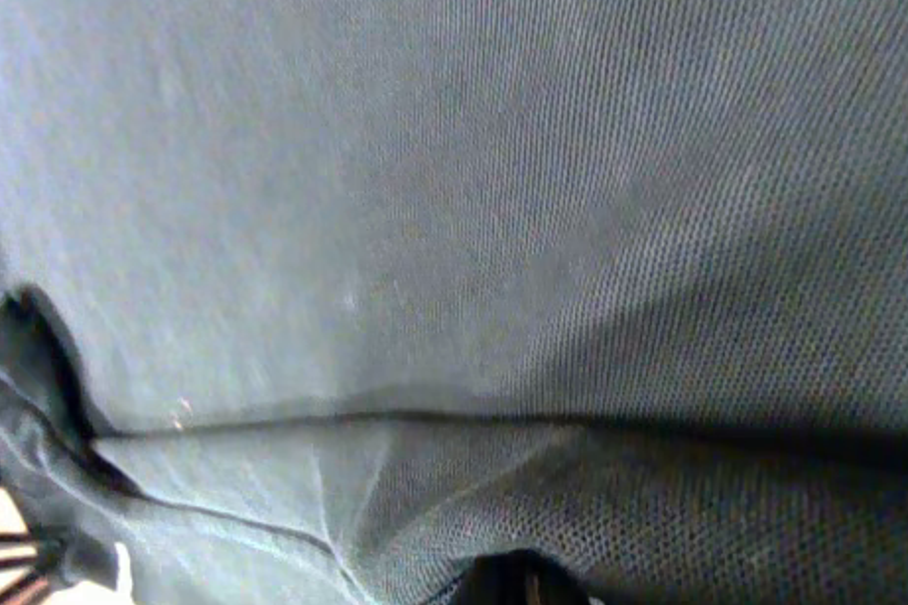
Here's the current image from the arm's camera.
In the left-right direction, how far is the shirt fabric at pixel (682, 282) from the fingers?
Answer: right: 2.1 cm
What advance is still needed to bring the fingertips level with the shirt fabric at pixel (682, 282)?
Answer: 0.6 cm
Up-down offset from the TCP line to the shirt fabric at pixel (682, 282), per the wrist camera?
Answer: up: 4.4 cm
